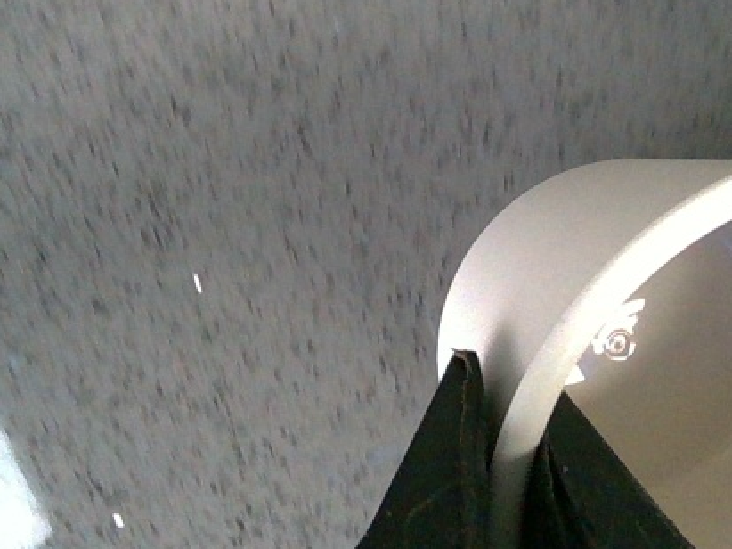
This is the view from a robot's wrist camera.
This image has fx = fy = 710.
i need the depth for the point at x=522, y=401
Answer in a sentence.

Relative to the camera, the point at x=522, y=401 sits at a depth of 79 millimeters.

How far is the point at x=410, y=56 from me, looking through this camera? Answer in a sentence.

The point at x=410, y=56 is at a depth of 207 millimeters.

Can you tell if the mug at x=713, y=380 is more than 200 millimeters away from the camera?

No.

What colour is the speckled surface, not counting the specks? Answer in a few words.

grey

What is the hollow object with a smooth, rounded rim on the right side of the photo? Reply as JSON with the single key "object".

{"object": "cup or mug"}

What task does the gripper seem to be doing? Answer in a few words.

grasping a cup by its rim

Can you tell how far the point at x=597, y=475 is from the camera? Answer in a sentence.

In camera coordinates, the point at x=597, y=475 has a depth of 74 millimeters.

